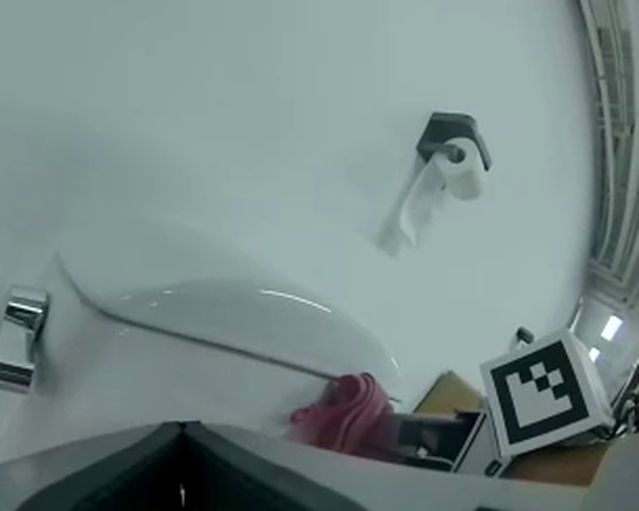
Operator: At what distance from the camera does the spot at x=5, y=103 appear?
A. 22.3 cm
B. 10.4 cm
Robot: A
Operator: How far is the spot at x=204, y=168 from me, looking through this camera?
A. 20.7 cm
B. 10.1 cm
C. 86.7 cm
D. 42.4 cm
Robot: D
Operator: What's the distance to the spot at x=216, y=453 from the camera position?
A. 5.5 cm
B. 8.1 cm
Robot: B
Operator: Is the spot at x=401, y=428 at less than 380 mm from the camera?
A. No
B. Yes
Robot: B
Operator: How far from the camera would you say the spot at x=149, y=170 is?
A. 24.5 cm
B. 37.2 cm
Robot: B
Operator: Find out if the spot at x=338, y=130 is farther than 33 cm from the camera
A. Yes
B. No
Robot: A
